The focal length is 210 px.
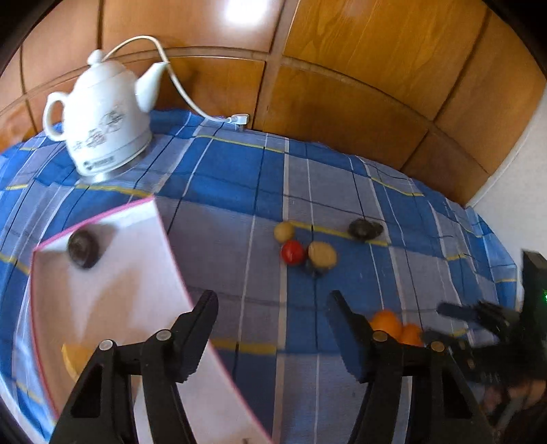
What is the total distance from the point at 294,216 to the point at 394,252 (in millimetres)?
170

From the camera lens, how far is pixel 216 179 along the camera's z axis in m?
0.28

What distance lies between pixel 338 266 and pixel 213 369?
18.4cm

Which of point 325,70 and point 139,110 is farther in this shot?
point 325,70

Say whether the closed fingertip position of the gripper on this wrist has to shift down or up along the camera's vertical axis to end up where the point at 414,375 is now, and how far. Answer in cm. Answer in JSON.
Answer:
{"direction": "down", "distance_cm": 1.9}

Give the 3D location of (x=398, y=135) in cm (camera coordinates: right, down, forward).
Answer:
(29.1, -23.7, 37.9)

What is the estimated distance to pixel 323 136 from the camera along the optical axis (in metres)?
0.41

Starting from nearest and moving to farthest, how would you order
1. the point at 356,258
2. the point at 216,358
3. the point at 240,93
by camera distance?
1. the point at 216,358
2. the point at 356,258
3. the point at 240,93

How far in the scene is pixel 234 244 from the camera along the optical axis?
9.13 inches

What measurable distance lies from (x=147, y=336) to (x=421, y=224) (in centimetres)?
47.9

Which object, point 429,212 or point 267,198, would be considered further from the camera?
point 429,212

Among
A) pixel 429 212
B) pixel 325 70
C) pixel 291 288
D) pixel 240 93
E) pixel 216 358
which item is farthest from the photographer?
pixel 429 212

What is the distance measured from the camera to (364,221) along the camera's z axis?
0.26m

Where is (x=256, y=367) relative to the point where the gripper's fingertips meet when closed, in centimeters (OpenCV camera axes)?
(-1.4, 8.3, 3.5)

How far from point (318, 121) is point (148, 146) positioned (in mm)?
332

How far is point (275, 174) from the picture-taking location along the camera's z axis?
0.32m

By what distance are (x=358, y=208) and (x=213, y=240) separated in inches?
9.17

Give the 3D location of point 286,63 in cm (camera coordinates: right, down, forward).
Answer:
(2.7, -31.6, 28.2)

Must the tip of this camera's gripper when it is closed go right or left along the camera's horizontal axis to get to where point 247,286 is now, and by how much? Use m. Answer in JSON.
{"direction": "left", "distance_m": 0.024}

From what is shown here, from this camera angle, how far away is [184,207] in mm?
240

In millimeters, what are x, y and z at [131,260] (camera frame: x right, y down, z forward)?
(-149, 23, 186)

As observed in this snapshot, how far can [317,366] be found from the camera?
17.7cm

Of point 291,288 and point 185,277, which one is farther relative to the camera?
point 291,288

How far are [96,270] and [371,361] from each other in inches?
9.92

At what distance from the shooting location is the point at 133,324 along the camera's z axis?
15.3cm

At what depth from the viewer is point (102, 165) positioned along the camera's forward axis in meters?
0.22

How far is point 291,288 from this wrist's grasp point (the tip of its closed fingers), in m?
0.09
